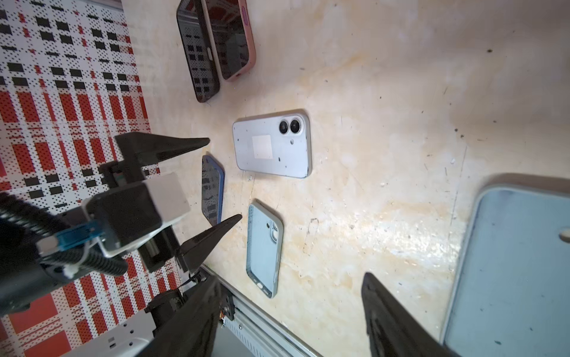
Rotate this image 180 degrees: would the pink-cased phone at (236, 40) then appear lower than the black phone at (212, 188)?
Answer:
yes
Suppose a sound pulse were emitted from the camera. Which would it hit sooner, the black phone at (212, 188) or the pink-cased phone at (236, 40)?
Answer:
the pink-cased phone
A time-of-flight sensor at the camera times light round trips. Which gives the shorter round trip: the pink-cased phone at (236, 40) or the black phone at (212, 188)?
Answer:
the pink-cased phone
